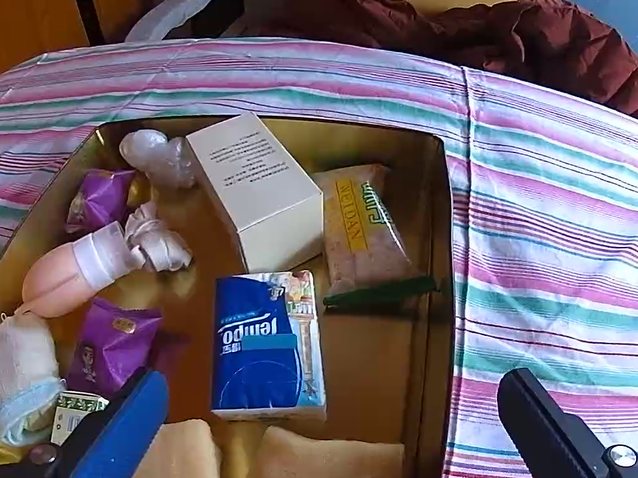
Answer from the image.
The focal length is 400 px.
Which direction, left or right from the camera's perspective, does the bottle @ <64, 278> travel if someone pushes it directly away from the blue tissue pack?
left
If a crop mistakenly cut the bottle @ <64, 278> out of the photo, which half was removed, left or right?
left
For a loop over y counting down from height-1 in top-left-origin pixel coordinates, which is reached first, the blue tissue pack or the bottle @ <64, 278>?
the blue tissue pack
